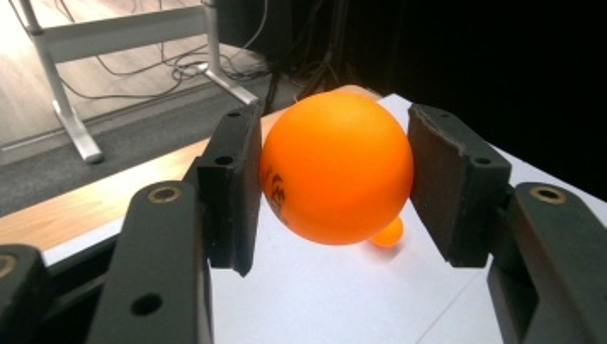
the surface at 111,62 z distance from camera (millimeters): 2221
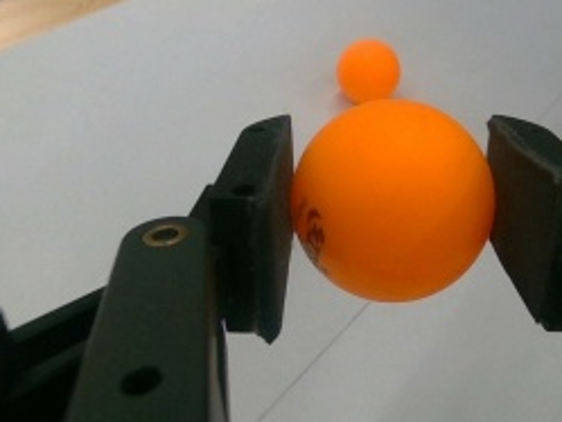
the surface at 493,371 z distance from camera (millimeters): 204
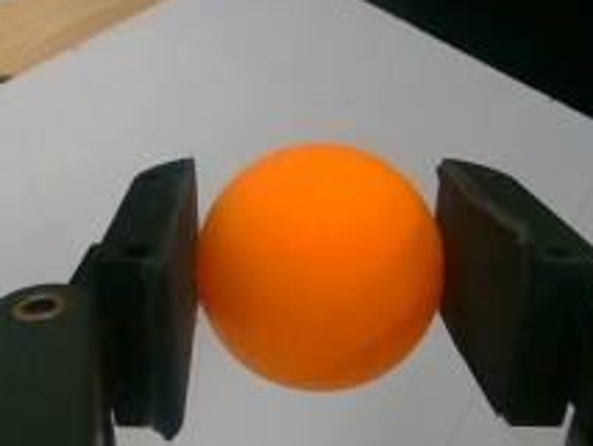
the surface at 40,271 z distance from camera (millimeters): 264
